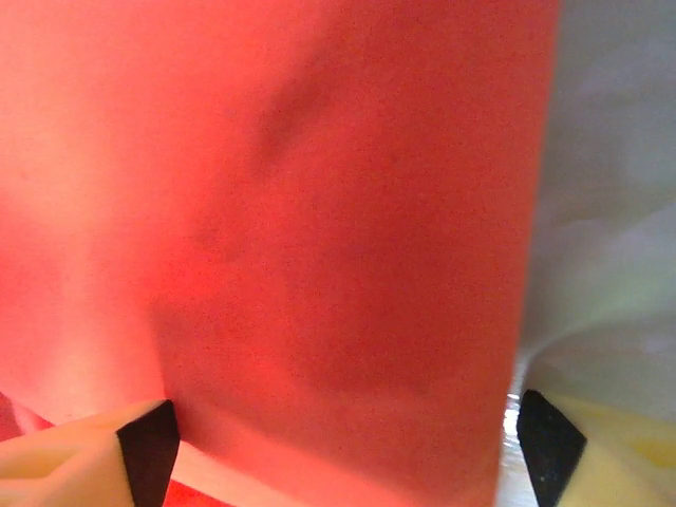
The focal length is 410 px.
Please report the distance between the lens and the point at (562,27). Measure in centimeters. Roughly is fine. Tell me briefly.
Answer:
The camera is separated from the point at (562,27) by 8 cm.
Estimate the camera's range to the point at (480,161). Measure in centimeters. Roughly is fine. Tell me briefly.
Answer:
From the viewpoint of this photo, the point at (480,161) is 8 cm away.
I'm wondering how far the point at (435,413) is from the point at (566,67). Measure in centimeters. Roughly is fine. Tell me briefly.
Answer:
The straight-line distance between the point at (566,67) and the point at (435,413) is 8 cm.
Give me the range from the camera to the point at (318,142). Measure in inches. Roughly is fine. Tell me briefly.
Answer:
The point at (318,142) lies at roughly 4 in from the camera.
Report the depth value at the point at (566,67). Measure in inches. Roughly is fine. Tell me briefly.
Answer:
In this image, the depth of the point at (566,67) is roughly 3 in.
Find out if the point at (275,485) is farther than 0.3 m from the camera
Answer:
No
